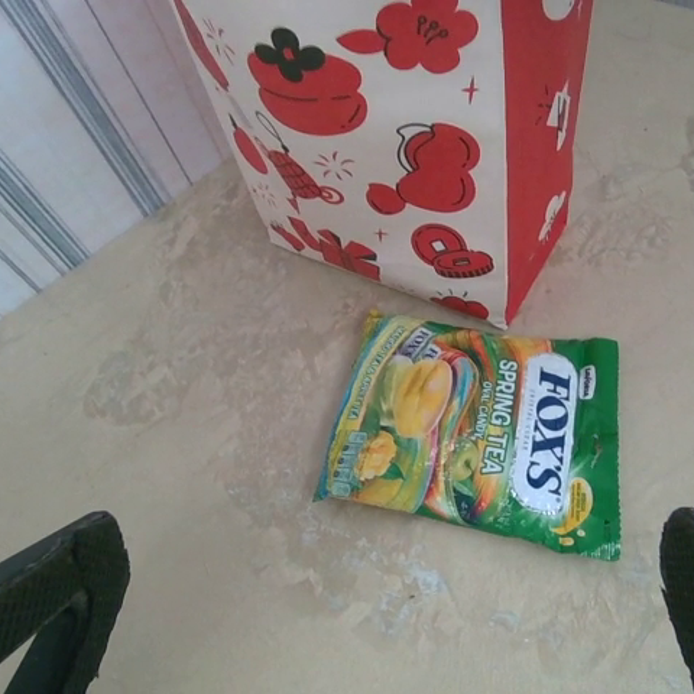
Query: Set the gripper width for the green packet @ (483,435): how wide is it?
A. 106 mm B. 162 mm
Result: B
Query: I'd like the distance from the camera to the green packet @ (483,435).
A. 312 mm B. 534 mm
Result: A
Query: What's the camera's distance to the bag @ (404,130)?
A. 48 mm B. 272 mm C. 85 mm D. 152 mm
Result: B
